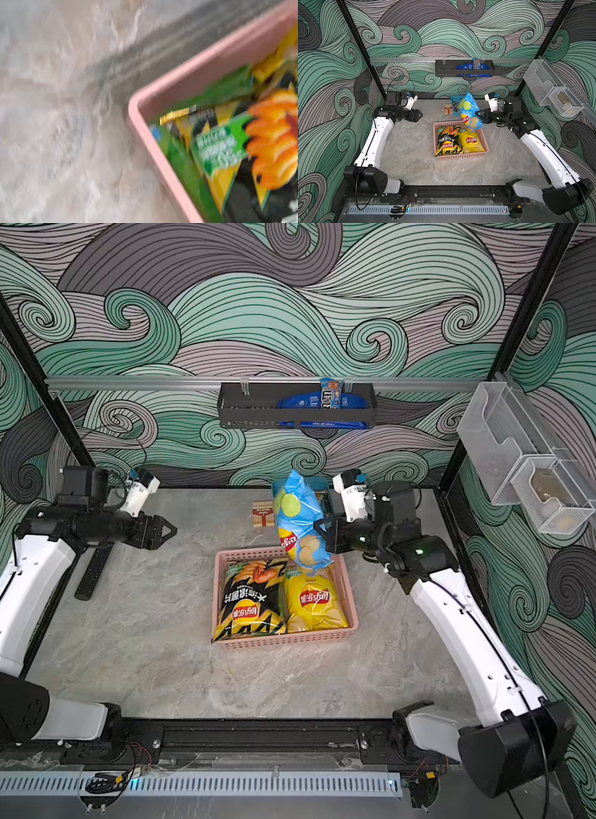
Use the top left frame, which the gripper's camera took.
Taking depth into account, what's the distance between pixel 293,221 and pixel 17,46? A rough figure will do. I get 351 mm.
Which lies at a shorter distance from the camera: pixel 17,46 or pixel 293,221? It looks like pixel 293,221 is nearer.
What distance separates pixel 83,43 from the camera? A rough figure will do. Its depth is about 391 mm.
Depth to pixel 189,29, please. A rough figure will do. The depth is 440 mm.
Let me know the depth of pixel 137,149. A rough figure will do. Roughly 384 mm.
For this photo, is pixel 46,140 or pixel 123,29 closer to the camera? Pixel 46,140 is nearer the lens.
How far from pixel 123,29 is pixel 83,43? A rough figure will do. Looks like 61 mm.
